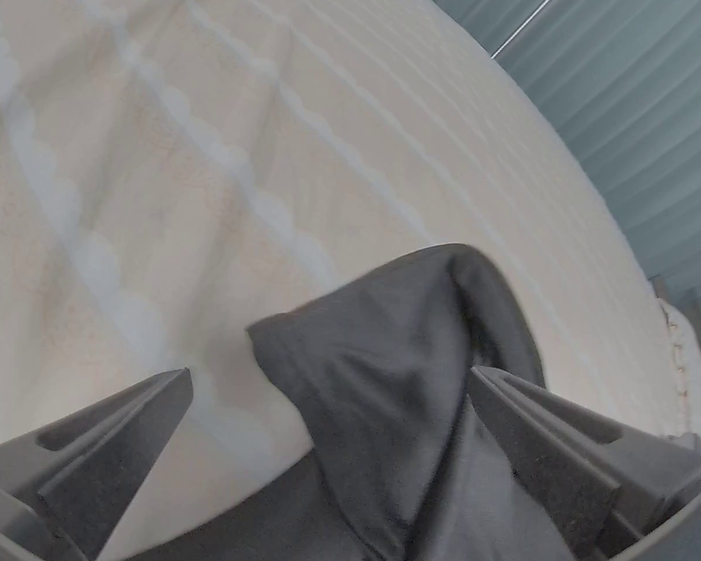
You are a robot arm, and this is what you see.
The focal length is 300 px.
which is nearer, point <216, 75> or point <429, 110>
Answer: Point <216, 75> is nearer the lens.
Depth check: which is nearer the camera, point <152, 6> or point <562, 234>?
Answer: Point <152, 6> sits closer.
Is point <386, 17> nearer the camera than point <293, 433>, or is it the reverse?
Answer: That's point <293, 433>.
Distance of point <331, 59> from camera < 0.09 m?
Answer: nope
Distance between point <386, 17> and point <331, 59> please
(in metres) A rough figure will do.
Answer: Just about 0.27 m.
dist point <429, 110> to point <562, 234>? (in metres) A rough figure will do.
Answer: Estimated: 0.26 m.
